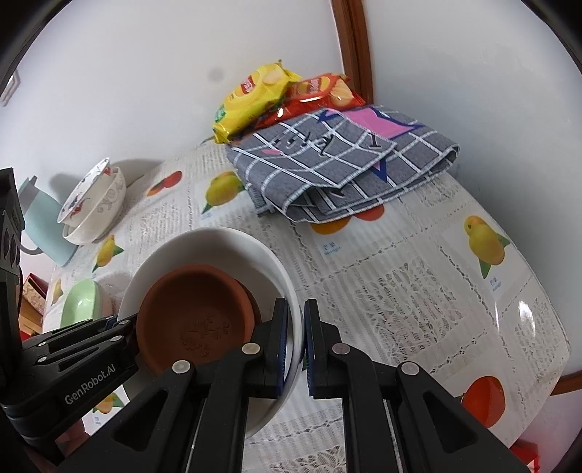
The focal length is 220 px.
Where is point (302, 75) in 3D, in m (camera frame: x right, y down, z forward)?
(0.016, -0.413, 0.421)

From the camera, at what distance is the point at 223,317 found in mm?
124

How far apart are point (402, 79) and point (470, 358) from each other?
500 millimetres

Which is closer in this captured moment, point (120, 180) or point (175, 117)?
point (120, 180)

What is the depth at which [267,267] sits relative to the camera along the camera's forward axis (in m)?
0.120

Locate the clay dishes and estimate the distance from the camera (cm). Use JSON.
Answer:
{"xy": [193, 309], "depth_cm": 12.4}

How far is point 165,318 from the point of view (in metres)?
0.113

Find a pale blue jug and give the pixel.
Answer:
[39,221]

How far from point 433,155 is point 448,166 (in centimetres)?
3.4

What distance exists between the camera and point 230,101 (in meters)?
0.333

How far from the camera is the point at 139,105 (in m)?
0.320

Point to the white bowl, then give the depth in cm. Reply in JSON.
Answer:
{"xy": [232, 243], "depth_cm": 12.7}

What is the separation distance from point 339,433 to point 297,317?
121mm

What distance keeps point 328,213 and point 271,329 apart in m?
0.150

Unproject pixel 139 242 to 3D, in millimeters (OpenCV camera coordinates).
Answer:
(-241, -9, 287)

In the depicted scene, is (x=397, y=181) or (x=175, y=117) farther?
(x=175, y=117)

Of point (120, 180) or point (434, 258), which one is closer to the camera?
point (434, 258)

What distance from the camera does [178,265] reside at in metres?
0.134

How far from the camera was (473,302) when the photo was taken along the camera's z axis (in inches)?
5.80

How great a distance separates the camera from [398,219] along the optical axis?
8.56 inches
